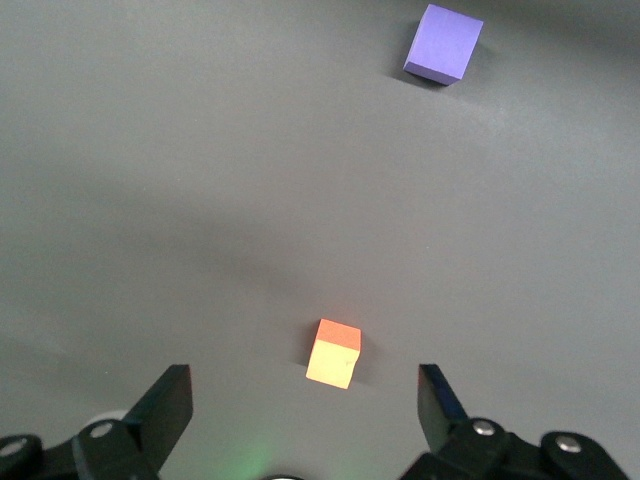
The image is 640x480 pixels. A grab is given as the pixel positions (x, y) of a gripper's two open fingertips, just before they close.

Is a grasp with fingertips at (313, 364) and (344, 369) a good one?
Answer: No

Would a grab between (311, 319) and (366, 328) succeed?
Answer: No

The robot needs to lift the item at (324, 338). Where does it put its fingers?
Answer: [[306, 343], [360, 359]]

